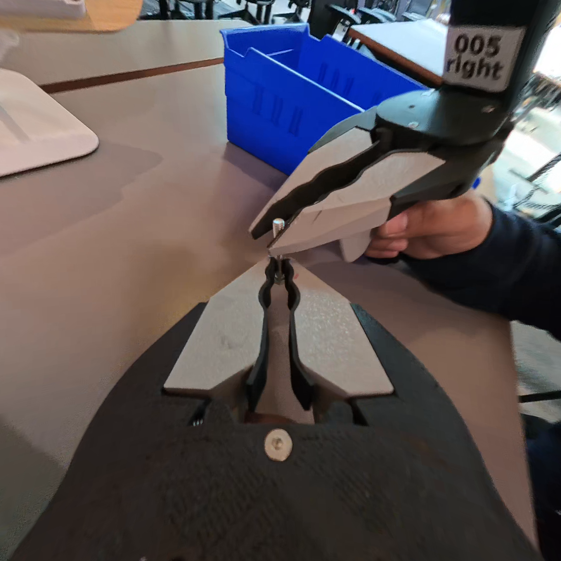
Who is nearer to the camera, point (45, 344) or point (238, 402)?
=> point (238, 402)
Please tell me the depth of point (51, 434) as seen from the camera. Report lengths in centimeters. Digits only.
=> 12.2
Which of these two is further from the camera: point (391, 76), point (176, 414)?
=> point (391, 76)
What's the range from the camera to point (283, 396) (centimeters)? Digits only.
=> 16.4
